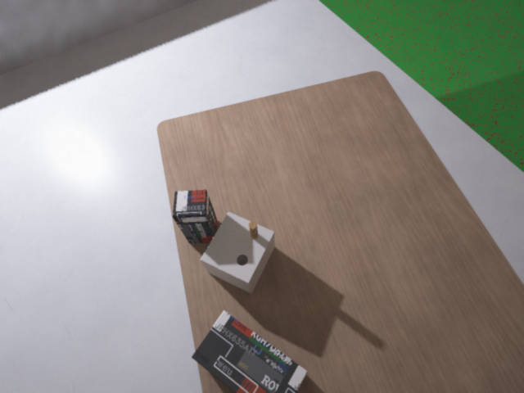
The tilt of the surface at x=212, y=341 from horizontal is 0°.
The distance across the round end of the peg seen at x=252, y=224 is 10 mm.
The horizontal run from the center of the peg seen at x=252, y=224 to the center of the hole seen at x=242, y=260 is 33 mm.
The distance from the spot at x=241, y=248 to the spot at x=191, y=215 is 70 mm.
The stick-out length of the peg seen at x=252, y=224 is 32 mm.
